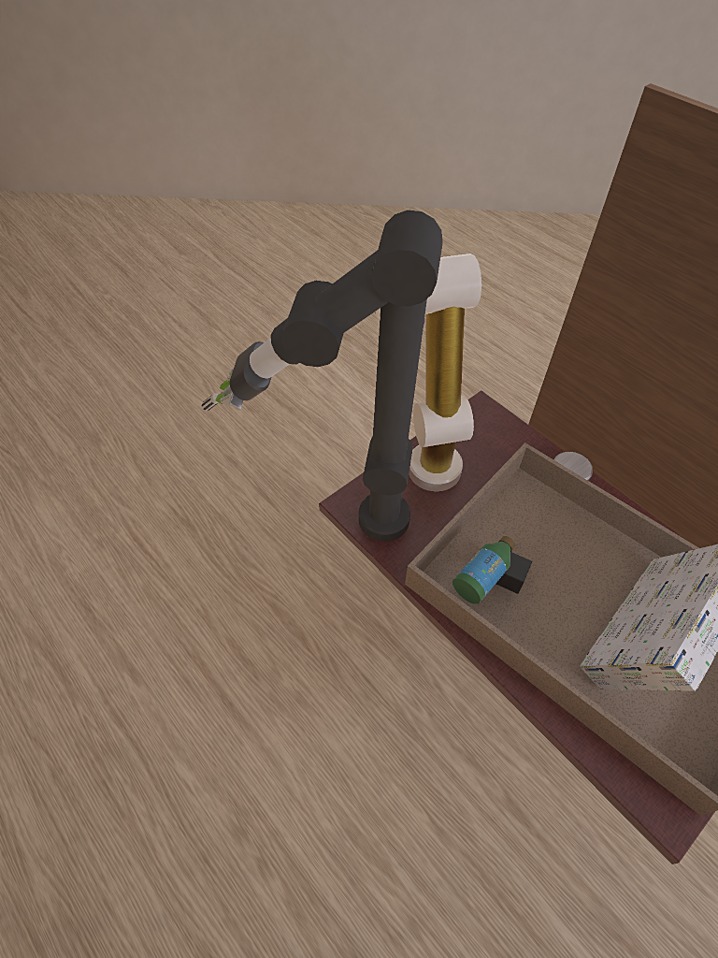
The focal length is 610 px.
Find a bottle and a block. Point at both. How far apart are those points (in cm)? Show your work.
Bottle: at (484, 570), depth: about 109.1 cm
Block: at (515, 573), depth: about 115.0 cm
Difference across the image: about 7.2 cm
Depth difference = 115.0 - 109.1 = 5.9 cm
Total distance = sqrt(difference across the image^2 + depth difference^2) = sqrt(7.2^2 + 5.9^2) = 9.3 cm
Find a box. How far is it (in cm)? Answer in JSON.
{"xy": [662, 628], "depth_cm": 98.1}
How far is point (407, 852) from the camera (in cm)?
152.5
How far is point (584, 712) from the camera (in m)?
1.014
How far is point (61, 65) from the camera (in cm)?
284.5
